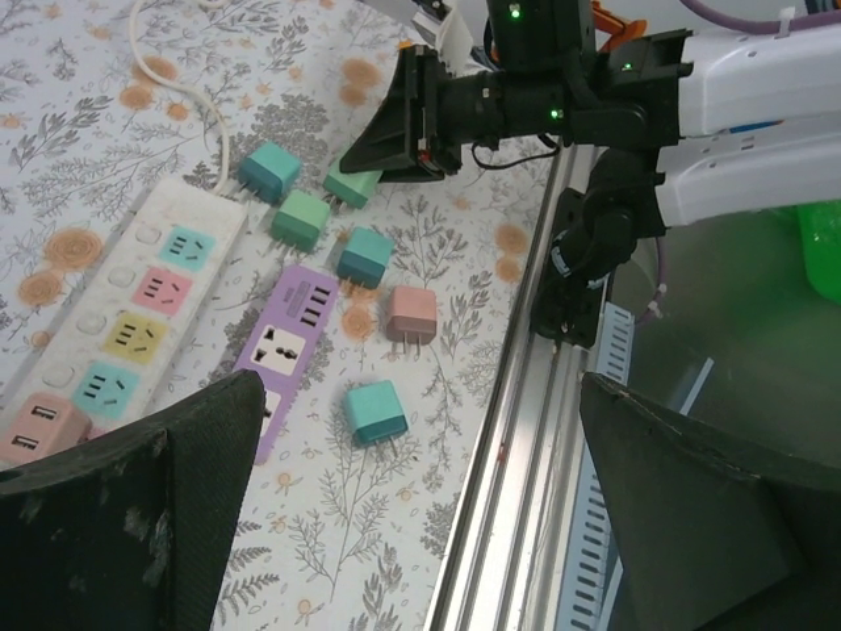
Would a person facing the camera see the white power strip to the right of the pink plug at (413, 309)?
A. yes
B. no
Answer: A
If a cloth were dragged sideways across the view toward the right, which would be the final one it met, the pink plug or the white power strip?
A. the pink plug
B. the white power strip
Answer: A
